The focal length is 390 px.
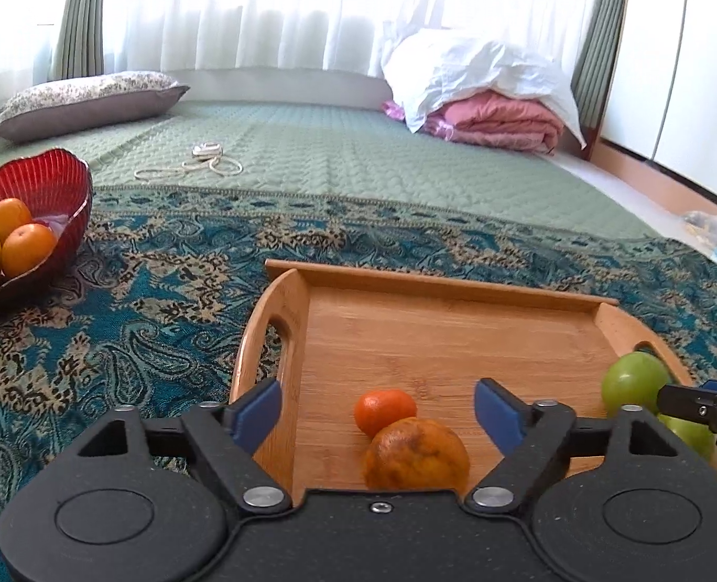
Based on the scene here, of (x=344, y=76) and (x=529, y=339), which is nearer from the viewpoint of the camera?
(x=529, y=339)

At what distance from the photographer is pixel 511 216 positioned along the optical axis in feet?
2.118

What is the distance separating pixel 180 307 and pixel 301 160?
20.37 inches

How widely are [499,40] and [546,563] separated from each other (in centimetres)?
155.0

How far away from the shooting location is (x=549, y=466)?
6.8 cm

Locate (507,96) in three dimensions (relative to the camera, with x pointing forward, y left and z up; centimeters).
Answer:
(117.2, -51.1, 67.9)

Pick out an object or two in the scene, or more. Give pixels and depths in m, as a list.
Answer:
- wooden tray (451, 332): 0.323 m
- red bowl (53, 183): 0.348 m
- small tangerine (386, 409): 0.209 m
- rough-skinned orange (417, 454): 0.167 m
- patterned blue cloth (147, 293): 0.308 m

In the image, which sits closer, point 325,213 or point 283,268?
point 283,268

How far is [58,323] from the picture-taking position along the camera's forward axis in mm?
259

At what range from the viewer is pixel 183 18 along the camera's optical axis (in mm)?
1159

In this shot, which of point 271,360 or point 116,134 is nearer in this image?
point 271,360

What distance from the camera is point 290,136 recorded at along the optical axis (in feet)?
3.019

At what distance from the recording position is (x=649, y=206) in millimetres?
1006

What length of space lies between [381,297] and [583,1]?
74.37 inches

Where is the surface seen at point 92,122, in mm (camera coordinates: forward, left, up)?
(911, 823, 509)

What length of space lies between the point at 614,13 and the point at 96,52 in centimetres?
220.8

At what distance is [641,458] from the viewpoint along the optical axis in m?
0.060

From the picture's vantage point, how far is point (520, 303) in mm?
370
